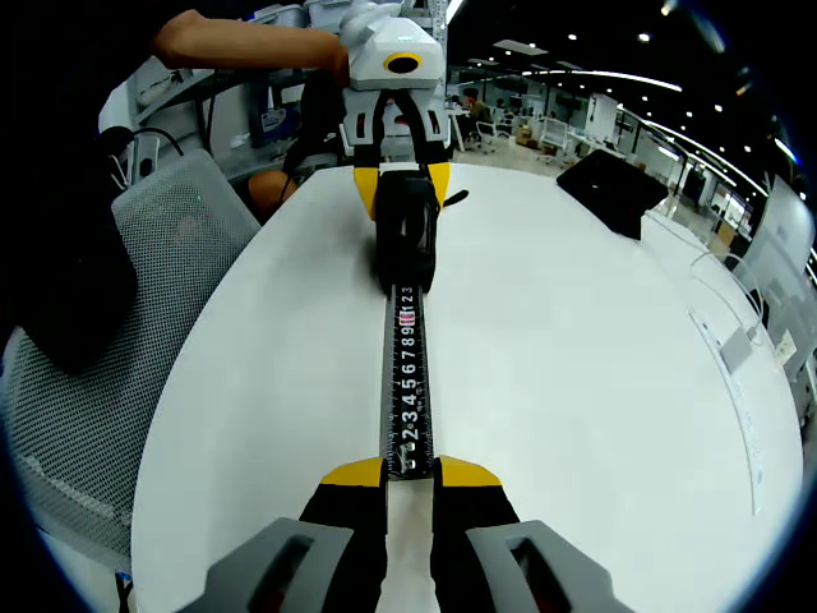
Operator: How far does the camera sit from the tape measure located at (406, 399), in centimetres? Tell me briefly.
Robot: Along the camera's viewing axis, the tape measure located at (406, 399) is 14.3 centimetres out.
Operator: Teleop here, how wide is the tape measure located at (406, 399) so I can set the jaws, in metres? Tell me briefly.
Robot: Measured across, the tape measure located at (406, 399) comes to 0.025 metres.
